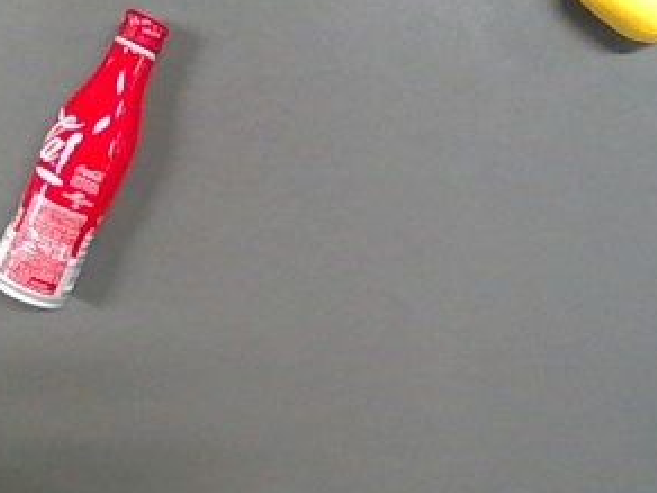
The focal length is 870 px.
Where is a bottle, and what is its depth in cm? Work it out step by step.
Position in the image: (91, 145)
Edge pixels: (20, 298), (149, 15)
Apparent size = sqrt((149 - 20)**2 + (298 - 15)**2) = 311 px
Actual size ~ 18.7 cm
Depth = focal length * actual size / apparent size = 870 * 18.7 / 311 = 52.3 cm
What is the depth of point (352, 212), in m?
0.56
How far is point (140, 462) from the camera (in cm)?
59.1
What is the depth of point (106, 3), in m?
0.54
